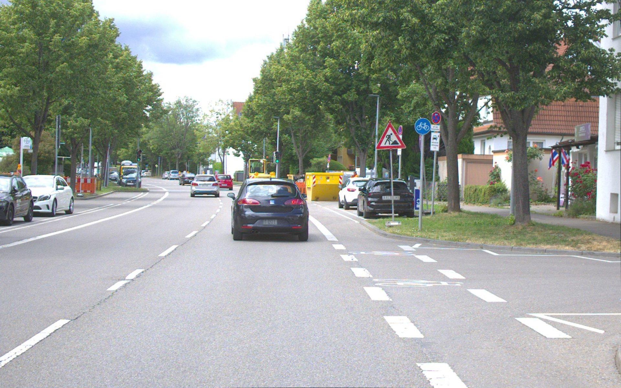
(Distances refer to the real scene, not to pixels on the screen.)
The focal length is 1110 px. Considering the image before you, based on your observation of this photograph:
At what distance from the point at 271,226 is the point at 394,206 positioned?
14.8m

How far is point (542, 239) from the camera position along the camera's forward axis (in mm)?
24902

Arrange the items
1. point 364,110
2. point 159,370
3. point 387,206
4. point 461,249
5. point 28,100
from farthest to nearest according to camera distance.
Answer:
point 364,110 → point 28,100 → point 387,206 → point 461,249 → point 159,370

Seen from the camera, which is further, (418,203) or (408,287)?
(418,203)

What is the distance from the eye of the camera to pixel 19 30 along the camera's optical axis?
46.9 metres

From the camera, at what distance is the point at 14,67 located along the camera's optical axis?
156 ft

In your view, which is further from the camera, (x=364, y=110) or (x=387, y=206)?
(x=364, y=110)

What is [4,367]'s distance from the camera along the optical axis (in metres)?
8.65

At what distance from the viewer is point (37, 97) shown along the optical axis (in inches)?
1893

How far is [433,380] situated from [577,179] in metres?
33.9

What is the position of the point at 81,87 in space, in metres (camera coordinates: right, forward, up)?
(-10.26, 50.03, 4.62)

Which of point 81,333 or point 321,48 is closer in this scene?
point 81,333

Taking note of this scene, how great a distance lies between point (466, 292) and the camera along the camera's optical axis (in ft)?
48.3

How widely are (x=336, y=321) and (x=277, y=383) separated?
359cm

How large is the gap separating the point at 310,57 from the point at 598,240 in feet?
131

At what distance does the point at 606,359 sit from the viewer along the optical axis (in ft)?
30.7

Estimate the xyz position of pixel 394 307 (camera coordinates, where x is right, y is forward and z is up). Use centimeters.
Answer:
(100, 1292, -136)

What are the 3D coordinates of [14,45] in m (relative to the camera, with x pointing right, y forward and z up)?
(-12.38, 46.63, 6.06)

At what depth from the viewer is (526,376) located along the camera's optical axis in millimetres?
8661

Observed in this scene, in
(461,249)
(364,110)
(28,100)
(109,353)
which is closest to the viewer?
(109,353)

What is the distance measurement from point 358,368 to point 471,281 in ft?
25.4

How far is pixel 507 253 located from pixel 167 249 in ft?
22.6

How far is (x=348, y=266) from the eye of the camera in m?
18.6
